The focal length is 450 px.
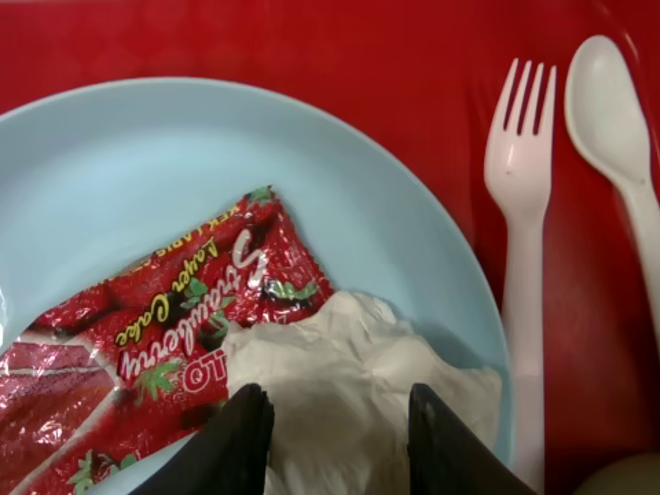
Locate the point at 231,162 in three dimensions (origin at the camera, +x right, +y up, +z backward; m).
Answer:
(-0.031, 0.026, -0.141)

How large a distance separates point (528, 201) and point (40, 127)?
153 millimetres

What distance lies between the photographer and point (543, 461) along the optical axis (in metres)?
0.146

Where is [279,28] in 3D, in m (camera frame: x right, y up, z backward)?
(-0.018, 0.078, -0.158)

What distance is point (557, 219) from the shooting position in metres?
0.164

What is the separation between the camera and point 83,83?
14.5 cm

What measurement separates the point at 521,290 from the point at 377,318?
0.055m

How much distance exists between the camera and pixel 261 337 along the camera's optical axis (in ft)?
0.373

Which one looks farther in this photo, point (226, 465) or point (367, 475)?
point (367, 475)

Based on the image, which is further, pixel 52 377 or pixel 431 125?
pixel 431 125

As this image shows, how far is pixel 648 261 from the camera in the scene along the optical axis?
0.518 ft

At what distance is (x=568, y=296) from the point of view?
0.529 feet

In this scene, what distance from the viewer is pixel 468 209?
0.157m

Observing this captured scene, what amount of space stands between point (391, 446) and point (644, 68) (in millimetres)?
174

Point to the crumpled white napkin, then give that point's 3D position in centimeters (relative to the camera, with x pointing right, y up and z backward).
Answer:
(354, 365), at (0.6, -3.0, -11.4)

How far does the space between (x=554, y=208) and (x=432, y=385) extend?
0.093m

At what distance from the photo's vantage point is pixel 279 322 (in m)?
0.125

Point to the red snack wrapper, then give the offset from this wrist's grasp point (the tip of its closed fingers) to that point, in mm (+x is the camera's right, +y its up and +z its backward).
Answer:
(135, 365), offset (-53, 3, -24)
